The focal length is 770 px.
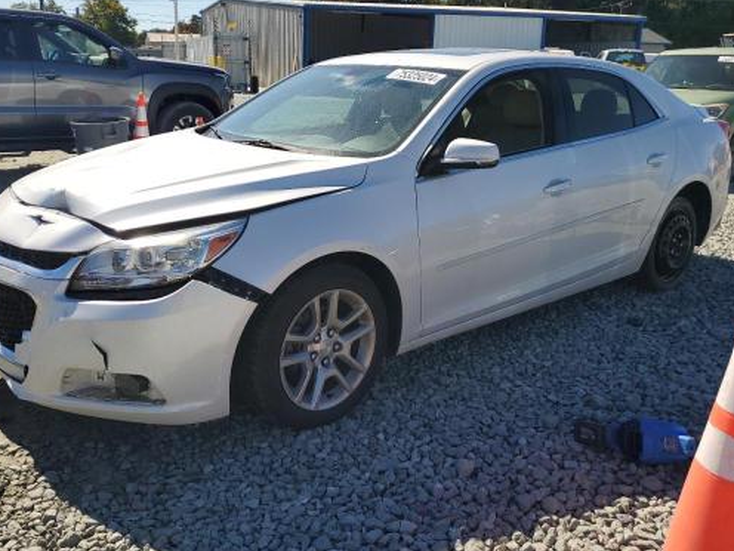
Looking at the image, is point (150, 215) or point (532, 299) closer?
point (150, 215)

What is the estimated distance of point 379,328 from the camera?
3520mm

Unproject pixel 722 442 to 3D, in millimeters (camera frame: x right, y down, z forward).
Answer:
(1036, 484, 2319)

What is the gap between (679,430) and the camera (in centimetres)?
331

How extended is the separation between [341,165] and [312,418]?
113 centimetres

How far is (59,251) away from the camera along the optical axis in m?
2.98

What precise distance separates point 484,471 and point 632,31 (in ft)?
145

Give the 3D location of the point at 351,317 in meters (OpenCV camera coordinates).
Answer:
(-0.07, 0.19, 3.44)

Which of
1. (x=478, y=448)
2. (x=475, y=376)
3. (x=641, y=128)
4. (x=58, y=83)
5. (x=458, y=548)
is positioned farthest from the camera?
(x=58, y=83)

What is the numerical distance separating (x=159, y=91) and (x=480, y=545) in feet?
27.1

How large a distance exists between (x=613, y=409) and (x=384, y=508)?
1439 mm

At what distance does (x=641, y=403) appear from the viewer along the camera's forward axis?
3.87 m

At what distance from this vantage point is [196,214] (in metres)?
3.03

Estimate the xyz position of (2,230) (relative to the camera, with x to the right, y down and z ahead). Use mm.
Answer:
(-1559, -192, 3253)

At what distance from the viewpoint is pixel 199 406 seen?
3047mm

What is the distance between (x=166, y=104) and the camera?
9989 millimetres

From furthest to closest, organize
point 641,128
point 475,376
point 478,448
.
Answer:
1. point 641,128
2. point 475,376
3. point 478,448

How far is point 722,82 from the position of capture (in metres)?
10.7

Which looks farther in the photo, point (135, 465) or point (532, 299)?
point (532, 299)

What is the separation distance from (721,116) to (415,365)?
7.59m

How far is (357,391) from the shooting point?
11.6ft

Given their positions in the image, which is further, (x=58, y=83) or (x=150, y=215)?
(x=58, y=83)

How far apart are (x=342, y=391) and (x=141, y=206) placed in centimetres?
120
